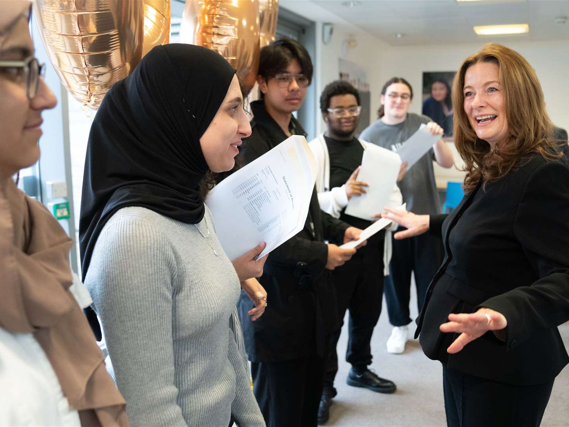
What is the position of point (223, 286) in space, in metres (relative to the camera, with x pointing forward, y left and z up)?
(1.07, 0.12, -0.15)

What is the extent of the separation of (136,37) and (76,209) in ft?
6.74

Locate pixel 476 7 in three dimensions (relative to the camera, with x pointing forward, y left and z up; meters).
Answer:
(5.43, -1.98, 2.12)

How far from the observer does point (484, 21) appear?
20.4 feet

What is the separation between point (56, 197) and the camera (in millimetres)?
2966

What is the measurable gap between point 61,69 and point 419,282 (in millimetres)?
2666

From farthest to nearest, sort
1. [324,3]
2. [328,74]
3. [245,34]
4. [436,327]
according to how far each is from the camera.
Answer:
[328,74] > [324,3] > [245,34] > [436,327]

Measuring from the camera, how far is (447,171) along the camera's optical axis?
8.26m

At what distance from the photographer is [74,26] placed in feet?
4.37

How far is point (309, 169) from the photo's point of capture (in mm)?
1345

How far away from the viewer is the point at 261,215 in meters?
1.36

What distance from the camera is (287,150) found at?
1.31 m

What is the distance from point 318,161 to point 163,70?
1.82m

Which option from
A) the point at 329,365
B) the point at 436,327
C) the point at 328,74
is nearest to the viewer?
the point at 436,327

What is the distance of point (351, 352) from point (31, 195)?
2061mm

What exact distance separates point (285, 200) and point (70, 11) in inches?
28.0

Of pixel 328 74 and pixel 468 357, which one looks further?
pixel 328 74

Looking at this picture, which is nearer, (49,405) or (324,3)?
(49,405)

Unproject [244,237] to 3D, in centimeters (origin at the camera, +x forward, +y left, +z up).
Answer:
(140, 11, -6)

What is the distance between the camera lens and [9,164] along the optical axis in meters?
0.66

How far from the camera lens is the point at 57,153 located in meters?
2.98

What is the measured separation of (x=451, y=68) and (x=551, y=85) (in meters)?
1.46

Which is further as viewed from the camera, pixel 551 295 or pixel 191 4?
pixel 191 4
